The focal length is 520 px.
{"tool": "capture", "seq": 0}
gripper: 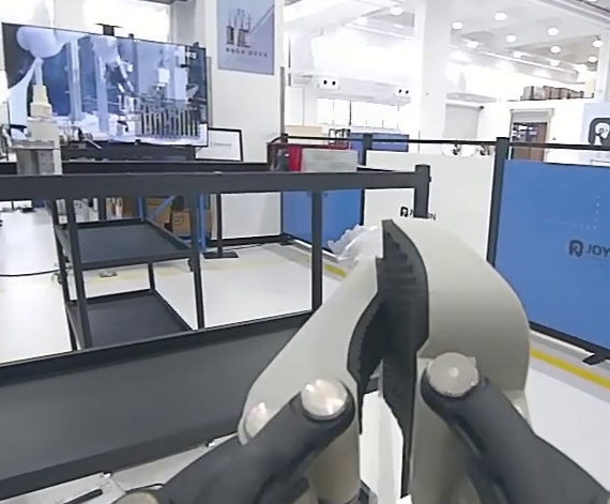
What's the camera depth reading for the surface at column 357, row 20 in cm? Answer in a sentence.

Along the camera's viewing axis, the surface at column 357, row 20 is 547.8cm out.

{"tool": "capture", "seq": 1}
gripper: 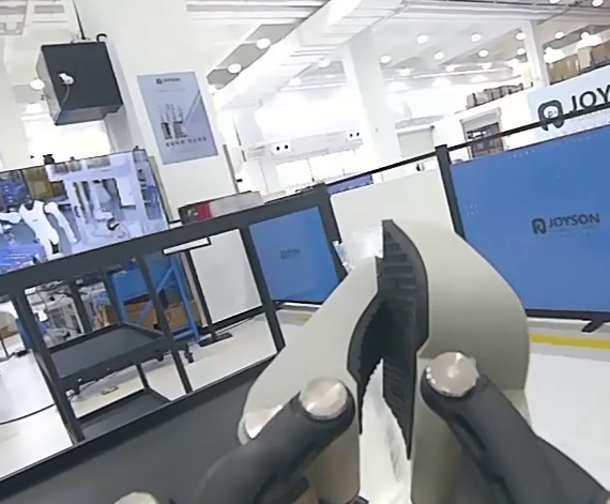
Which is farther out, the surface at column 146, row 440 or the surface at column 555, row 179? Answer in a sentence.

Ranking the surface at column 146, row 440 and the surface at column 555, row 179 by depth, the farther comes out as the surface at column 555, row 179.

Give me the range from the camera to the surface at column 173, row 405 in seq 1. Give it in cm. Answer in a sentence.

The distance from the camera to the surface at column 173, row 405 in seq 1 is 106.2cm.

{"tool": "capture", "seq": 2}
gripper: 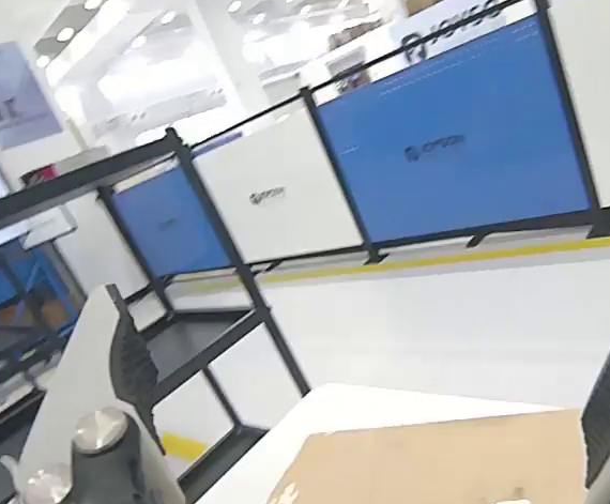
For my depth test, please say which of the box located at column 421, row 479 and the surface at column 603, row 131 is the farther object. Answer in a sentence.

Of the box located at column 421, row 479 and the surface at column 603, row 131, the more remote from the camera is the surface at column 603, row 131.

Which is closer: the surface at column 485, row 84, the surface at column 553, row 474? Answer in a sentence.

Depth-wise, of the surface at column 485, row 84 and the surface at column 553, row 474, the nearer is the surface at column 553, row 474.

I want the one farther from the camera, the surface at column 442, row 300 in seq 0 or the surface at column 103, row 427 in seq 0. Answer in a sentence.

Measured from the camera, the farther of the surface at column 442, row 300 in seq 0 and the surface at column 103, row 427 in seq 0 is the surface at column 103, row 427 in seq 0.

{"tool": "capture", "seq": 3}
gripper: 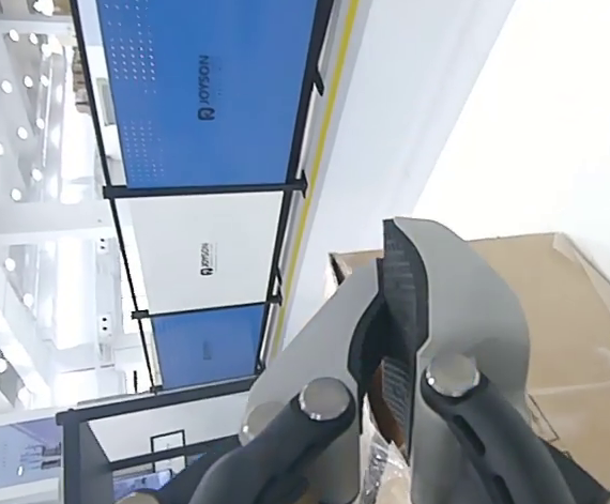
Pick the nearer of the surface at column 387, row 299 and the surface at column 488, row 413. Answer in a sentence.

Between the surface at column 387, row 299 and the surface at column 488, row 413, the lens is nearest to the surface at column 488, row 413.

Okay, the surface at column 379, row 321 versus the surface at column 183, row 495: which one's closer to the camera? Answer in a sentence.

The nearer to the camera, of the surface at column 379, row 321 and the surface at column 183, row 495, is the surface at column 183, row 495.

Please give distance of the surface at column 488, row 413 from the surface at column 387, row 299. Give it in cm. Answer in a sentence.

The distance of the surface at column 488, row 413 from the surface at column 387, row 299 is about 3.8cm.

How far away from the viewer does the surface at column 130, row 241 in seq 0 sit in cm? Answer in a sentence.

Relative to the camera, the surface at column 130, row 241 in seq 0 sits at a depth of 179.4cm.

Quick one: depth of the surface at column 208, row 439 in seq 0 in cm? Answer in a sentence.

Along the camera's viewing axis, the surface at column 208, row 439 in seq 0 is 73.7cm out.

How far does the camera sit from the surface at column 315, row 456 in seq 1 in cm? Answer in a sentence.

The camera is separated from the surface at column 315, row 456 in seq 1 by 7.8cm.

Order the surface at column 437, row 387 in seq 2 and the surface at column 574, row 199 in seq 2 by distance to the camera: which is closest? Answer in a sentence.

For the surface at column 437, row 387 in seq 2 versus the surface at column 574, row 199 in seq 2, closer to the camera is the surface at column 437, row 387 in seq 2.

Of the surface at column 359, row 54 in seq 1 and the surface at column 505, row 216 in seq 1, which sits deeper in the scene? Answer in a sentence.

Of the pair the surface at column 359, row 54 in seq 1 and the surface at column 505, row 216 in seq 1, the one farther out is the surface at column 359, row 54 in seq 1.

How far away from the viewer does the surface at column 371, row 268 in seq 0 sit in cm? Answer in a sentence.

Relative to the camera, the surface at column 371, row 268 in seq 0 sits at a depth of 11.5cm.

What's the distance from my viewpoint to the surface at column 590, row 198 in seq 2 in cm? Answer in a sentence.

The distance between the lens and the surface at column 590, row 198 in seq 2 is 215.4cm.

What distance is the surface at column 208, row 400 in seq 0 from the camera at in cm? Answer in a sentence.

The camera is separated from the surface at column 208, row 400 in seq 0 by 80.7cm.

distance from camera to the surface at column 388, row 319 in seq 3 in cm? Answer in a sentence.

From the lens, the surface at column 388, row 319 in seq 3 is about 10.9cm away.

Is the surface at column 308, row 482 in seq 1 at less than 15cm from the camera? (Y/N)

Y

